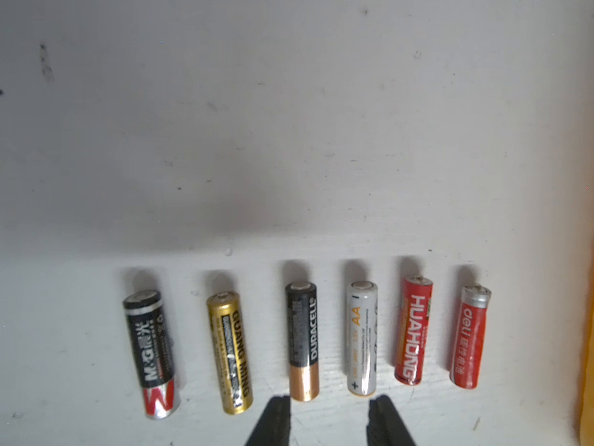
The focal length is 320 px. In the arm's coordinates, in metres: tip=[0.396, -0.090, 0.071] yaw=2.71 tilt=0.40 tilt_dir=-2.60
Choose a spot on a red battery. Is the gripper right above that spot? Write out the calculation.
Red battery: at (417, 285)
Where the gripper would land: (309, 338)
Error right in the image: about 0.050 m
Error up in the image: about 0.019 m
Image right, in the arm's axes = (cos(yaw), sin(yaw)) = (cos(2.71), sin(2.71)) = (-0.908, 0.418)
Image up, in the arm's axes = (-sin(yaw), cos(yaw)) = (-0.418, -0.908)
Move = error right * image right + error up * image up = 0.050 * (-0.908, 0.418) + 0.019 * (-0.418, -0.908) = (-0.053, 0.004) m
Target = tip + move = (0.396, -0.090) + (-0.053, 0.004) = (0.343, -0.086) m
Distance to move = sqrt((-0.053)^2 + 0.004^2) = 0.053 m
Lined up (within 0.02 m)? 0.053 >= 0.02, so no
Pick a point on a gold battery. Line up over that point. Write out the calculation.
Gold battery: at (223, 305)
Where the gripper would land: (309, 338)
Error right in the image: about -0.034 m
Error up in the image: about 0.016 m
Image right, in the arm's axes = (cos(yaw), sin(yaw)) = (cos(2.71), sin(2.71)) = (-0.908, 0.418)
Image up, in the arm's axes = (-sin(yaw), cos(yaw)) = (-0.418, -0.908)
Move = error right * image right + error up * image up = -0.034 * (-0.908, 0.418) + 0.016 * (-0.418, -0.908) = (0.024, -0.029) m
Target = tip + move = (0.396, -0.090) + (0.024, -0.029) = (0.420, -0.119) m
Distance to move = sqrt(0.024^2 + (-0.029)^2) = 0.038 m
Already lined up (within 0.02 m)? 0.038 >= 0.02, so no
